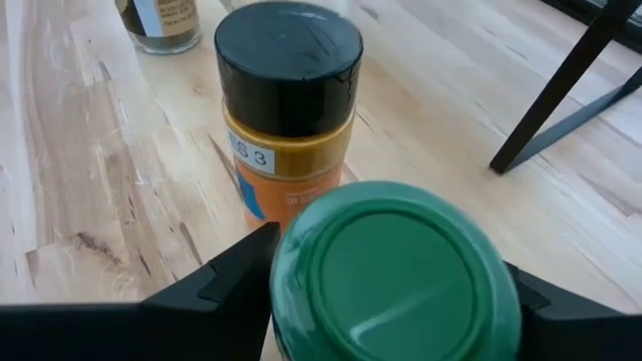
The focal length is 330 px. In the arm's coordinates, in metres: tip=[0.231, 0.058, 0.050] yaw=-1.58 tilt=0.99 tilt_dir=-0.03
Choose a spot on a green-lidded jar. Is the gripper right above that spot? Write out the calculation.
Green-lidded jar: pixel (393, 271)
Going straight down, the gripper lands at: (339, 299)
Error right in the image ≈ 0.002 m
Error up in the image ≈ -0.027 m (measured in the arm's xy plane; from this camera angle, the point appears above the landing spot)
Image right, in the arm's axes = (cos(yaw), sin(yaw)) = (cos(-1.58), sin(-1.58)) = (-0.009, -1.000)
Image up, in the arm's axes = (-sin(yaw), cos(yaw)) = (1.000, -0.009)
Move = error right × image right + error up × image up = 0.002 × (-0.009, -1.000) + (-0.027) × (1.000, -0.009) = (-0.027, -0.002) m
Goal = tip + move = (0.231, 0.058) + (-0.027, -0.002) = (0.204, 0.056) m
Length of the move = √((-0.027)² + (-0.002)²) = 0.027 m
Lined up (within 0.02 m)? 0.027 ≥ 0.02, so no
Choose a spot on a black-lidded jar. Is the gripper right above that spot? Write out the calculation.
Black-lidded jar: pixel (292, 111)
Going straight down, the gripper lands at: (339, 299)
Error right in the image ≈ -0.020 m
Error up in the image ≈ 0.021 m
Image right, in the arm's axes = (cos(yaw), sin(yaw)) = (cos(-1.58), sin(-1.58)) = (-0.009, -1.000)
Image up, in the arm's axes = (-sin(yaw), cos(yaw)) = (1.000, -0.009)
Move = error right × image right + error up × image up = -0.020 × (-0.009, -1.000) + 0.021 × (1.000, -0.009) = (0.021, 0.020) m
Goal = tip + move = (0.231, 0.058) + (0.021, 0.020) = (0.252, 0.078) m
Length of the move = √(0.021² + 0.020²) = 0.029 m
Lined up (within 0.02 m)? 0.029 ≥ 0.02, so no
